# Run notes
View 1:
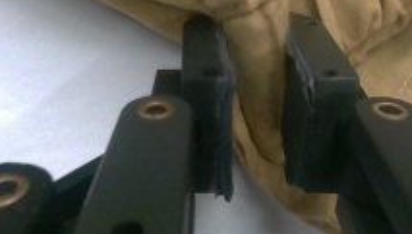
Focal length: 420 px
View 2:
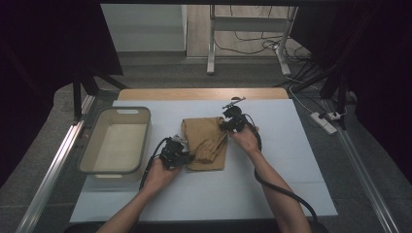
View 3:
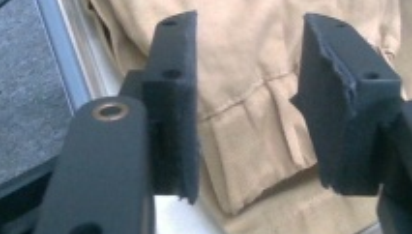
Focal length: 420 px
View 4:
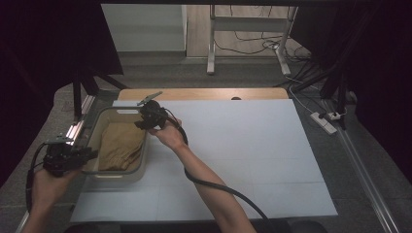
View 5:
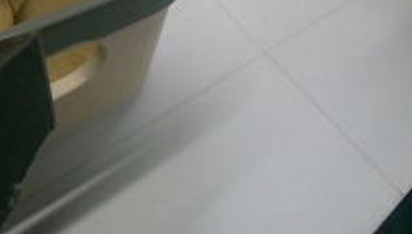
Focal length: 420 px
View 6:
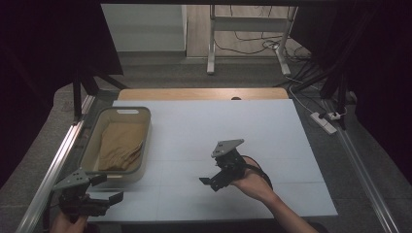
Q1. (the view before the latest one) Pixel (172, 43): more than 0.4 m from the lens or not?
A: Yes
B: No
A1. B

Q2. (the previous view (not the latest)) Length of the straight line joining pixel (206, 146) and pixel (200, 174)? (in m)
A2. 0.015 m

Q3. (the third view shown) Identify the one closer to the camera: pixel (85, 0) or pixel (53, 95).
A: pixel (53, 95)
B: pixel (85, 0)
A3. B

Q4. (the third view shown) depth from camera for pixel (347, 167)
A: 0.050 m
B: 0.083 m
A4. B

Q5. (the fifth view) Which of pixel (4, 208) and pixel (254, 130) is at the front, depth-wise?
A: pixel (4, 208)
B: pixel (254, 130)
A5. A

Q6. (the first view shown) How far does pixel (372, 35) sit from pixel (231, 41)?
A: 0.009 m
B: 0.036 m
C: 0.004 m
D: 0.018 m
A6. B

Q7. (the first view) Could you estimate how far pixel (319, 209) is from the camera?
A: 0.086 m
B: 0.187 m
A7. A

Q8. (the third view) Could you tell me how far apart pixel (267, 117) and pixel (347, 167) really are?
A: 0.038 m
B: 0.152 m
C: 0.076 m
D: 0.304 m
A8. C

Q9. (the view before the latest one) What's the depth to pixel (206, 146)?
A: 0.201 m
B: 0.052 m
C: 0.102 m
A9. A

